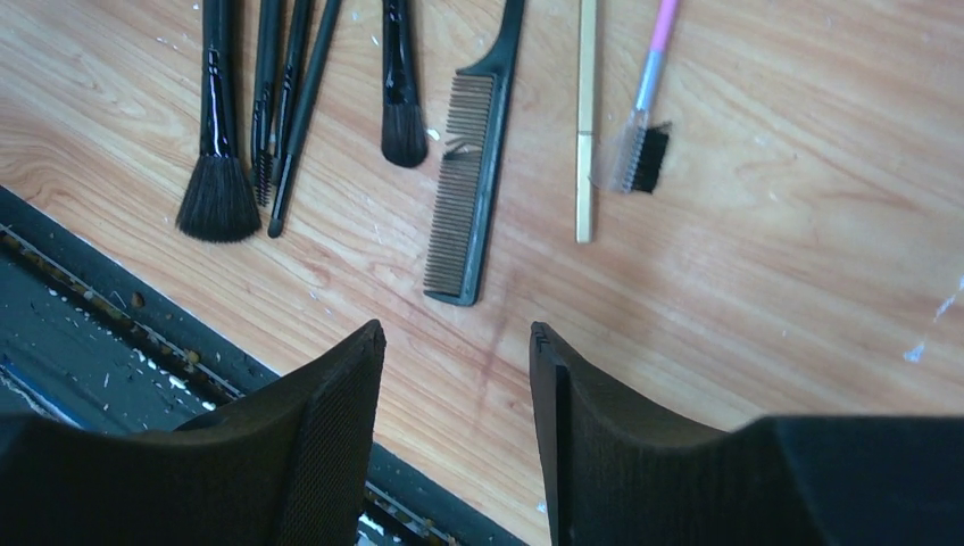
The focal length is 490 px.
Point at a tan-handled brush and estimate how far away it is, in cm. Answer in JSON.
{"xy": [590, 116], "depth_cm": 17.8}
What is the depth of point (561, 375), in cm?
9.8
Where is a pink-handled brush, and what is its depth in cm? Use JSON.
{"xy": [628, 156], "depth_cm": 17.6}
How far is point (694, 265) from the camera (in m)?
0.177
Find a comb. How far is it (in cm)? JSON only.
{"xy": [476, 124], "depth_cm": 19.3}
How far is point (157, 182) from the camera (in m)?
0.243
